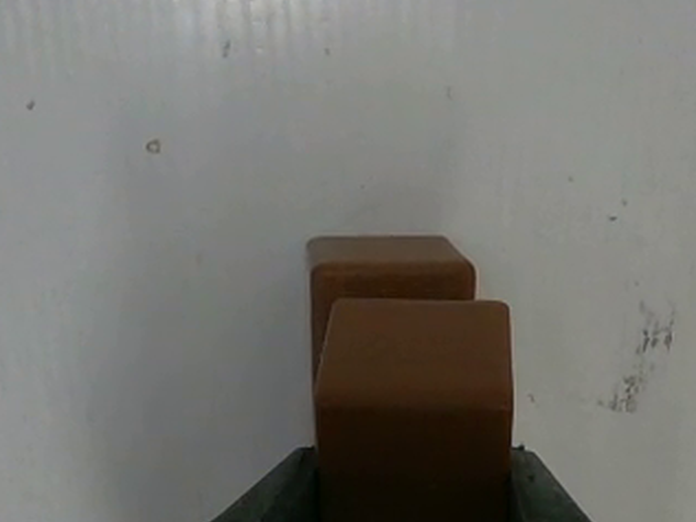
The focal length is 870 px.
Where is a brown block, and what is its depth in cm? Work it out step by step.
Pixel: (416, 373)
Opposite edges: (320, 445), (509, 449)
Apparent span = √((509 - 320)² + (449 - 445)²) = 189 px
Actual span ≈ 2.8 cm
Distance from the camera = focal length · actual span / apparent span = 870 · 2.8 / 189 = 12.9 cm
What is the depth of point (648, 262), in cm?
19.1
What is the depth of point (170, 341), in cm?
17.7
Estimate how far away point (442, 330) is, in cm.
13.9
